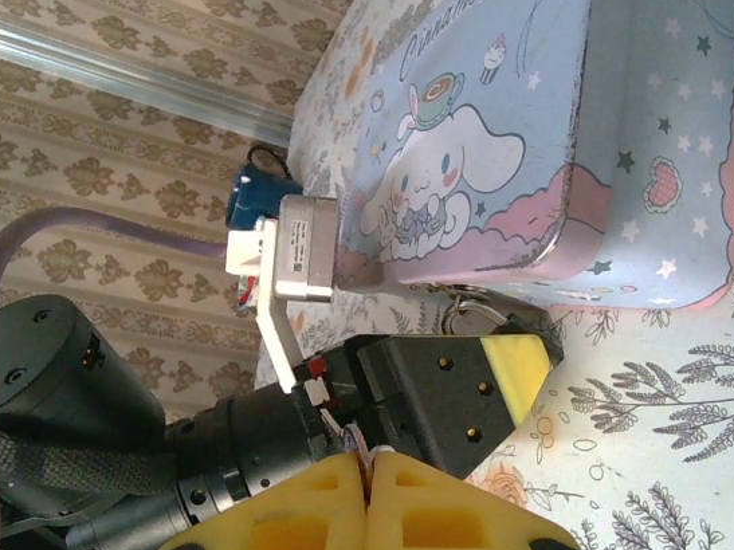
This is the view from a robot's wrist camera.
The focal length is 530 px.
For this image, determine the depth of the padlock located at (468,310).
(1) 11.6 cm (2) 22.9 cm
2

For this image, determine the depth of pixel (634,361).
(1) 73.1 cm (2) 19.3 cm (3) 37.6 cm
2

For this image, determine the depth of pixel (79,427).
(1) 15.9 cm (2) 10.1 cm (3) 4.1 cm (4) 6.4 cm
1

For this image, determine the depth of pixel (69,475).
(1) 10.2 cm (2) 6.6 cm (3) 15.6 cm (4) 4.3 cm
3

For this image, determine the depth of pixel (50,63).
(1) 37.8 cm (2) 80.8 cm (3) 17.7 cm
2

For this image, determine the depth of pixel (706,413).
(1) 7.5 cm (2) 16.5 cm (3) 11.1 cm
2

